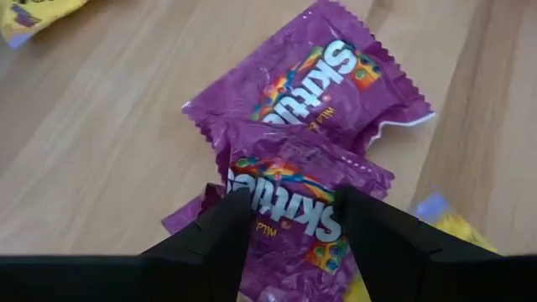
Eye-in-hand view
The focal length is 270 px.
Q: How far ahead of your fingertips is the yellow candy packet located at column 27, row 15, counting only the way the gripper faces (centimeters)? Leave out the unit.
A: 6.8
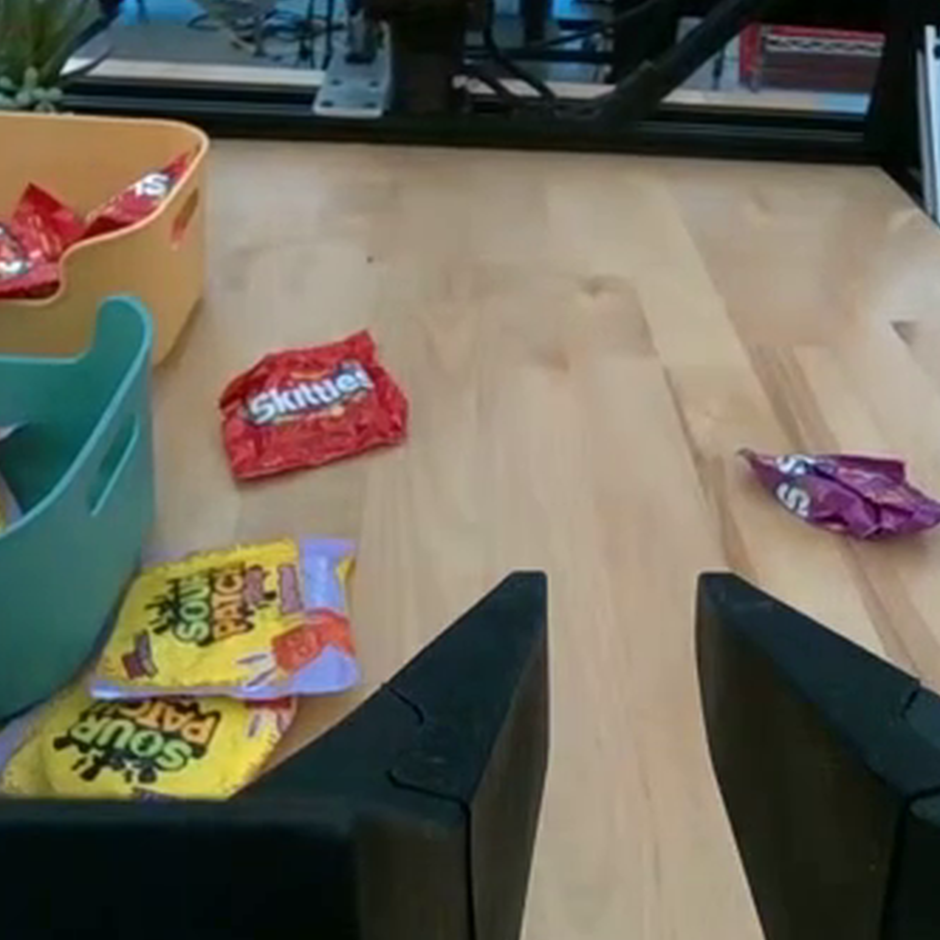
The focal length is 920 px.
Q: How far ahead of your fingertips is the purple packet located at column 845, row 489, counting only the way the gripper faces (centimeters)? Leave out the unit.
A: 24.9
